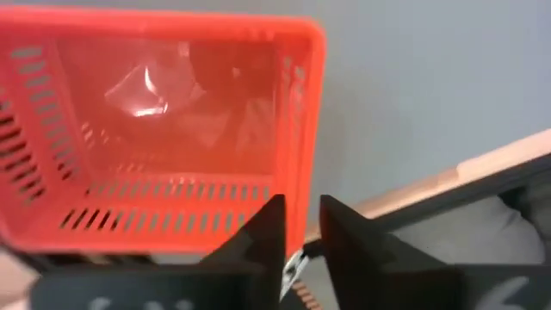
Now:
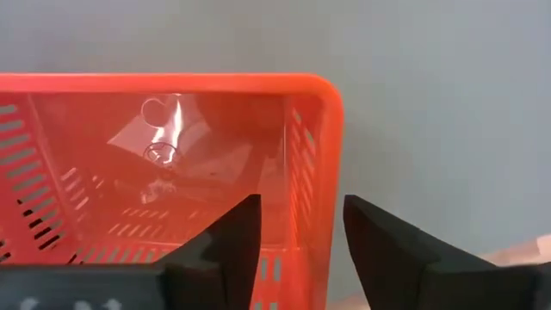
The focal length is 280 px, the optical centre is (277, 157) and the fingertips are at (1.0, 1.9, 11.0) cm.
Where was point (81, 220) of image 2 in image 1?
[92, 157]
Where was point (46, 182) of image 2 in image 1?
[64, 123]
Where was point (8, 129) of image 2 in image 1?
[35, 69]
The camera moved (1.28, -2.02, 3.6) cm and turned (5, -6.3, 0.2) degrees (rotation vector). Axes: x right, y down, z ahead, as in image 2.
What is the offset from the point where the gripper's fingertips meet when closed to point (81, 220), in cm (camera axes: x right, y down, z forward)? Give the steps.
In image 1: (92, 157)
Lens distortion: small
Corrected for the turn = (92, 157) rotated by (-5, 6.3, -0.2) degrees = (133, 181)
Shift in x = 133 − 81 = 52 px
Pixels from centre = 133 − 277 = -144 px
Depth = (focal length × move right − pixels from centre × move ahead) ÷ shift = (280 × 1.28 − (-144) × 3.6) ÷ 52 = (358.4 − (-518.4)) ÷ 52 = 876.8 ÷ 52 = 16.9 cm
Right of the camera ≈ -12.1 cm
Down from the camera ≈ 3.8 cm
From the fingertips = (right, down, depth) − fingertips = (-12.1, 3.8, 16.9) − (1.0, 1.9, 11.0) = (-13.1, 1.9, 5.9) cm
Would closing now pinch that exact spot? no
